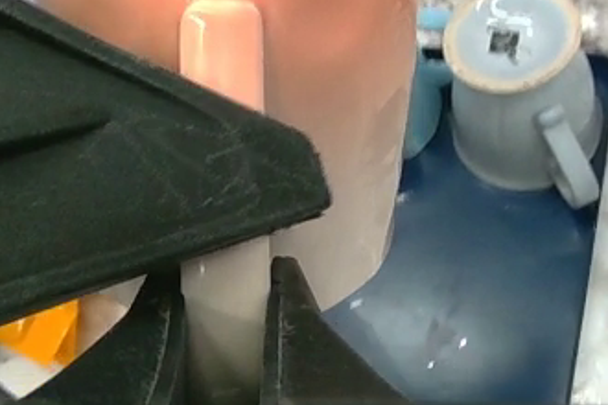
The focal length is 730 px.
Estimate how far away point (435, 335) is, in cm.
40.8
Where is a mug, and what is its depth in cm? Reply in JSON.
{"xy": [526, 111], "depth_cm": 36.2}
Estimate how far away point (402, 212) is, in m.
0.446
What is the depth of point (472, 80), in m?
0.355
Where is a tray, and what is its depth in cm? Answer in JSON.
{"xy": [468, 315], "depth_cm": 40.6}
